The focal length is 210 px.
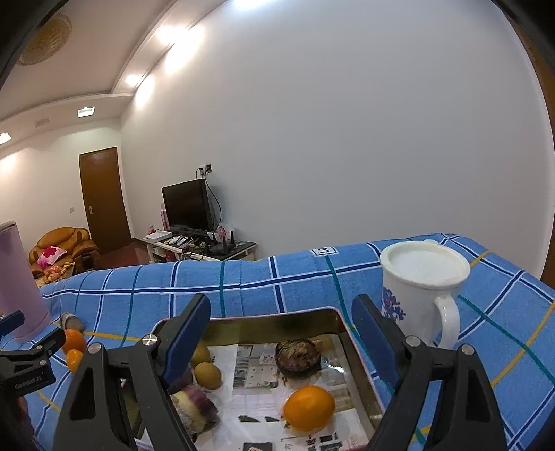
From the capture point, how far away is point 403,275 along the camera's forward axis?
6.29 inches

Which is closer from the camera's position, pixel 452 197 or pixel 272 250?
pixel 452 197

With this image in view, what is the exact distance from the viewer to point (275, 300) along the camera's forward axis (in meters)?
0.265

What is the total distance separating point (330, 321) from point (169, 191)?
2.152 meters

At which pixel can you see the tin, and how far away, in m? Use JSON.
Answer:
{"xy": [274, 321], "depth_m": 0.210}

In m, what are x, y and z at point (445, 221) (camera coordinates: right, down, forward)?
(0.837, -0.091, 0.840)

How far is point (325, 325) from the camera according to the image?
215 millimetres

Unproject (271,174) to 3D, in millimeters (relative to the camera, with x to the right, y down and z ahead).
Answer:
(-57, -430, 1373)

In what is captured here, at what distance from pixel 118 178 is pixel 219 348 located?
4646 mm

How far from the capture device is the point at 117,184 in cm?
328.1

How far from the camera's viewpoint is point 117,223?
338.1 cm

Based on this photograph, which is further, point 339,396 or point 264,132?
point 264,132

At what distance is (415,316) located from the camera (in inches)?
6.21

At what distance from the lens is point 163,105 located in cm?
190.9

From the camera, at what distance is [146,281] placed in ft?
0.942

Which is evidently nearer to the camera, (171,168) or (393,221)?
(393,221)

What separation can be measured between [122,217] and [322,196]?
13.560 ft

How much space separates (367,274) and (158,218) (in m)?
2.998
